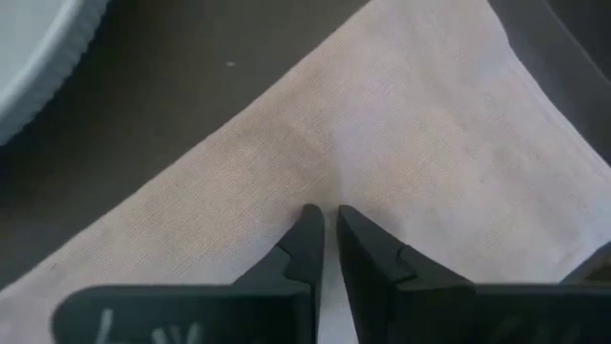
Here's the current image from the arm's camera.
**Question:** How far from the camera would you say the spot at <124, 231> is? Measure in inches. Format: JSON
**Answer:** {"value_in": 4.1}

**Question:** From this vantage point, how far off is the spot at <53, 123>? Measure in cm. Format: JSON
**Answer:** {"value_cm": 10.4}

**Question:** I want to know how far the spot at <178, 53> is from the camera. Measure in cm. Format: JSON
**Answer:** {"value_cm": 10.9}

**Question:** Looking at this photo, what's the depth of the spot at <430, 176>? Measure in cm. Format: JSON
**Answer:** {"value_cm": 11.0}

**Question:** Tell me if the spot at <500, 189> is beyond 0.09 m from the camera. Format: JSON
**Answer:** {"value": true}

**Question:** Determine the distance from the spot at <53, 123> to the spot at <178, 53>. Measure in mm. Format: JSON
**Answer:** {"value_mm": 48}

